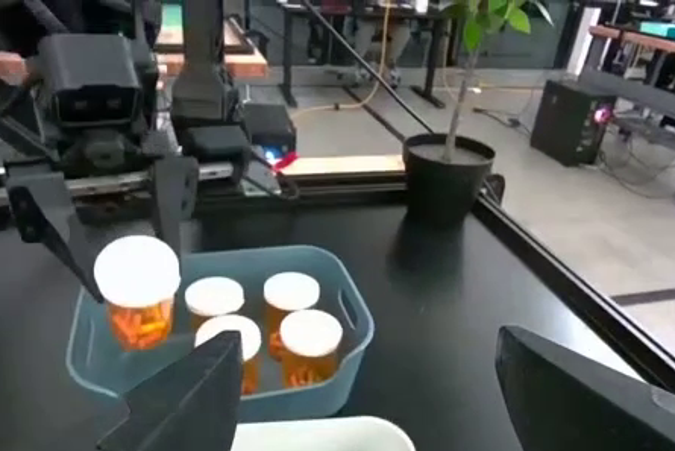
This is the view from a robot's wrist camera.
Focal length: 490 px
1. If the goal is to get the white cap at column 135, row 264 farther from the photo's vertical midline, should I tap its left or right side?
right
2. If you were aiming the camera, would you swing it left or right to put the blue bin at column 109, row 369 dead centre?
left
